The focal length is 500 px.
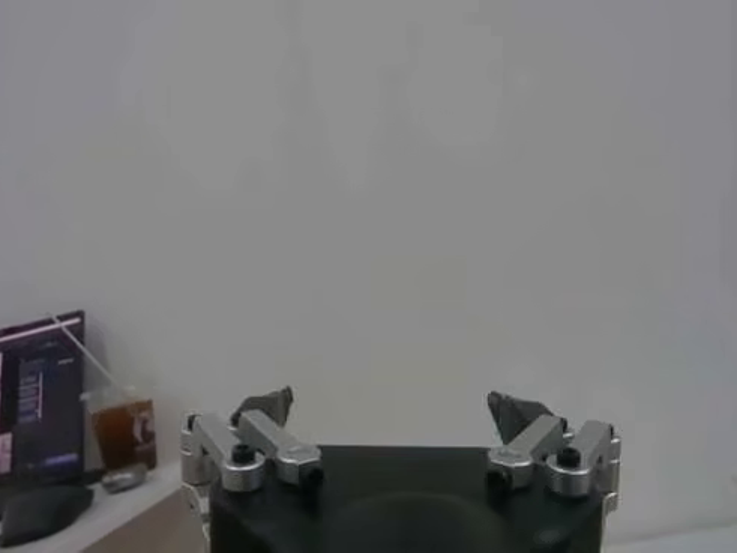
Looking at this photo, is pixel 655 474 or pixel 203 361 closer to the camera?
pixel 655 474

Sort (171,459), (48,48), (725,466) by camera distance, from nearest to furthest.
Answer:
(725,466) < (171,459) < (48,48)

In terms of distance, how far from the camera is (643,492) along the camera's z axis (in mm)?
624

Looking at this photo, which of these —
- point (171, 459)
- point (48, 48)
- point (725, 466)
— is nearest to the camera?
point (725, 466)

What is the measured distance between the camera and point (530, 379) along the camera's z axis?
65.4 centimetres

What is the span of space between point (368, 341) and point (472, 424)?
0.18 m

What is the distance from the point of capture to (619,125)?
0.65m

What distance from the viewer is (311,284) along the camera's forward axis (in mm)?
718

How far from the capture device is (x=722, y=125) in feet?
2.04

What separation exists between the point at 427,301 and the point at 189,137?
444 millimetres

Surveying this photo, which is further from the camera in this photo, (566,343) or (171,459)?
(171,459)

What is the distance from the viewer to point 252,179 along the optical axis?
74.3 centimetres

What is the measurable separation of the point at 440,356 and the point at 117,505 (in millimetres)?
425

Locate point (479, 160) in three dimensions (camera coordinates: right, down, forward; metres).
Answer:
(0.153, -0.160, 0.679)

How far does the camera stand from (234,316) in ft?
2.42

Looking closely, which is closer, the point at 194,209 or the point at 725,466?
the point at 725,466

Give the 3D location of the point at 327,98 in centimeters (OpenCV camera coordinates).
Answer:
(-6.0, -26.1, 72.6)

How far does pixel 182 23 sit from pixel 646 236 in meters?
0.75

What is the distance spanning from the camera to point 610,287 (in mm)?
639

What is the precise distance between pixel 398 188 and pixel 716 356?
0.46 m

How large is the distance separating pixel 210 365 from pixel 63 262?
0.31m

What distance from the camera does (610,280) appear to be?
0.64 meters

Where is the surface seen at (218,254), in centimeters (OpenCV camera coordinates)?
(-22.7, -3.3, 74.9)
